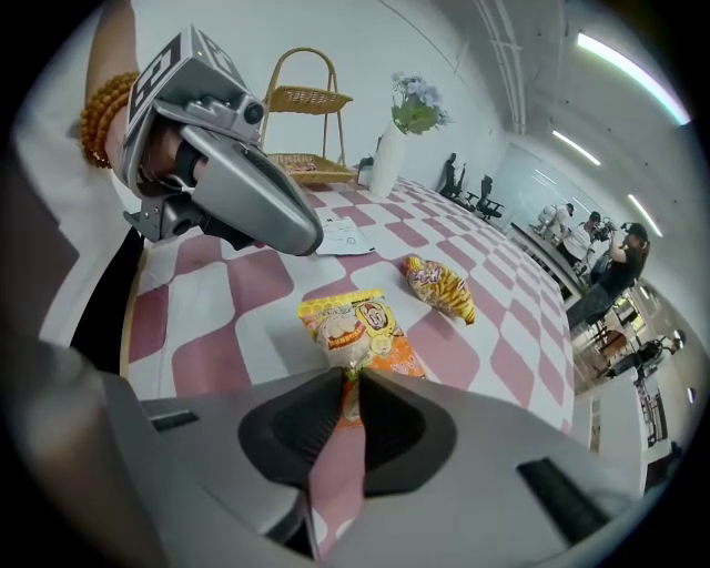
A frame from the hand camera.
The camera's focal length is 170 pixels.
Seen from the camera, the orange snack packet near x=440, y=285 lies at a depth of 17 centimeters.
Out of the spot at x=239, y=174 and the spot at x=500, y=221, the one further from the camera is the spot at x=500, y=221.
Of the spot at x=296, y=139 and the spot at x=322, y=288, the lower depth value goes to the spot at x=322, y=288.
Measured point to point, the spot at x=351, y=223 and the orange snack packet near x=440, y=285 are 17 centimeters apart.
From where the picture was taken, the spot at x=351, y=223 is about 26 centimeters away.
